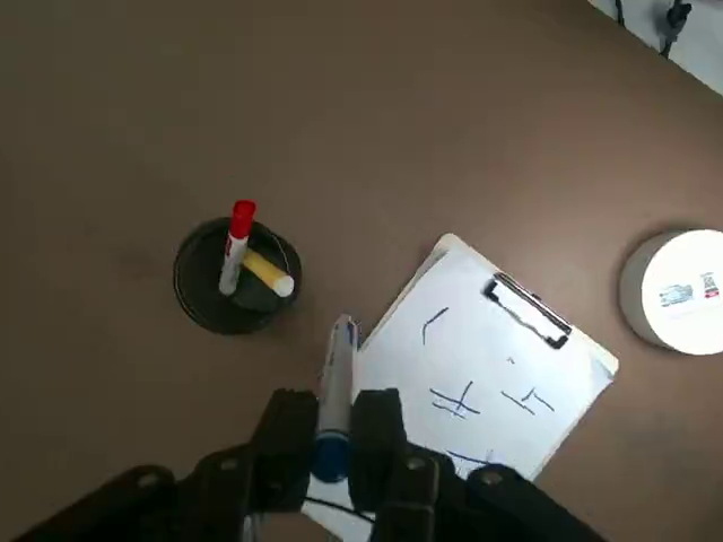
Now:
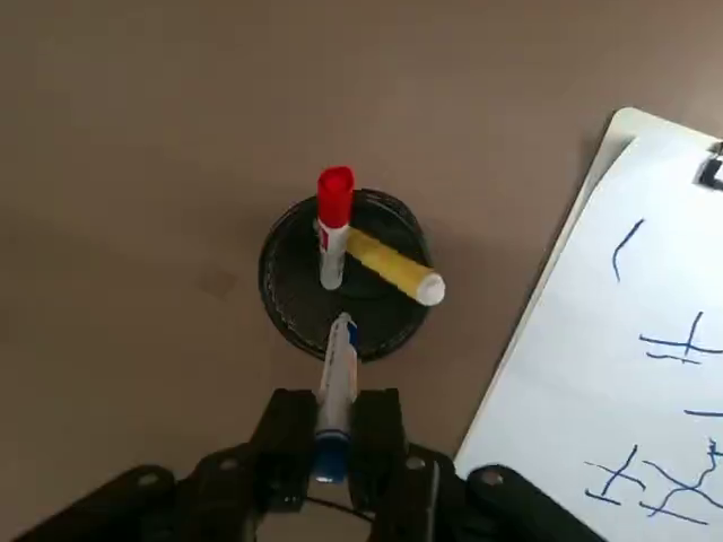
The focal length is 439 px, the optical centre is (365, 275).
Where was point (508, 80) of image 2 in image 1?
[383, 193]
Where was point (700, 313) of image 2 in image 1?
[471, 382]
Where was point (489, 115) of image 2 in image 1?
[366, 211]
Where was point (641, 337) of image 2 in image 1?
[431, 389]
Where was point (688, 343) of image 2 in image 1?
[460, 402]
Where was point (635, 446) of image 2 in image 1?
hidden
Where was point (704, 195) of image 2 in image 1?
[485, 303]
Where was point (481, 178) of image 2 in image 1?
[350, 250]
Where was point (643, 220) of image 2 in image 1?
[447, 308]
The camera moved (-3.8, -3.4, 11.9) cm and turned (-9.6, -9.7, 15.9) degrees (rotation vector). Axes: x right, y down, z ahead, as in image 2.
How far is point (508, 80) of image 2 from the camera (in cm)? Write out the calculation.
In image 1: (383, 193)
Lens distortion: small
Without the rotation = (383, 193) rotated by (9.6, 9.7, -15.9) degrees = (425, 100)
Shift in x = 425 - 508 = -83 px
Pixels from centre = 425 - 365 = 60 px
Depth = (focal length * move right - pixels from centre * move ahead) / shift = (439 * (-3.8) - 60 * 11.9) / (-83) = (-1668.2 - 714) / (-83) = -2382.2 / (-83) = 28.7 cm
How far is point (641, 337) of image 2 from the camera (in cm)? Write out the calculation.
In image 1: (431, 389)
Lens distortion: small
Without the rotation = (431, 389) rotated by (9.6, 9.7, -15.9) degrees = (526, 284)
Shift in x = 526 - 641 = -115 px
Pixels from centre = 526 - 365 = 161 px
Depth = (focal length * move right - pixels from centre * move ahead) / shift = (439 * (-3.8) - 161 * 11.9) / (-115) = (-1668.2 - 1915.9) / (-115) = -3584.1 / (-115) = 31.2 cm
